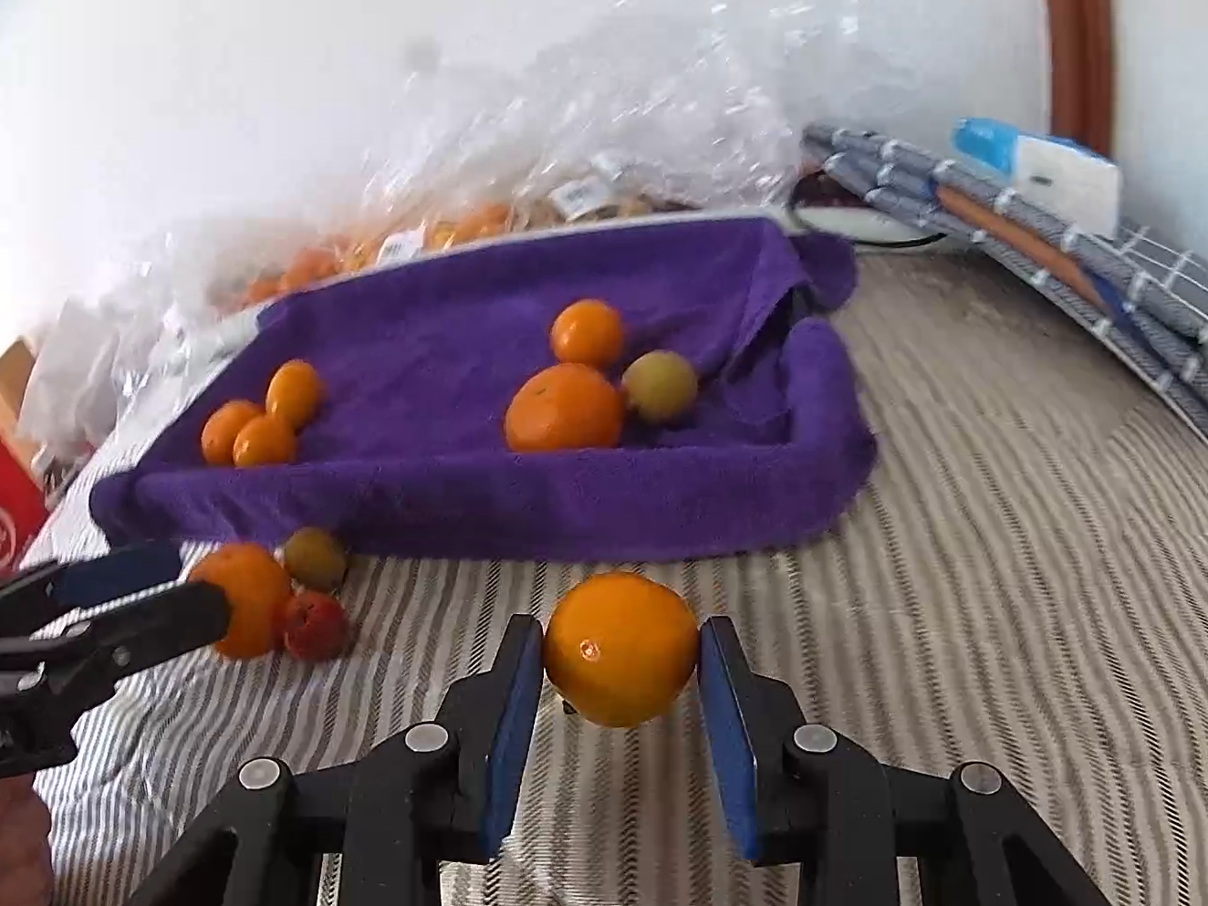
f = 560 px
Sweeping sideways from the photo's centre, which direction gets you to the edge without ever passing the striped bedcover at column 1057, row 590, right or left? Answer: left
If a scanner bar swept this photo starting at its right side, which would it pass over later, the yellow-green fruit at column 657, row 384 or the striped bedcover at column 1057, row 590? Answer: the yellow-green fruit
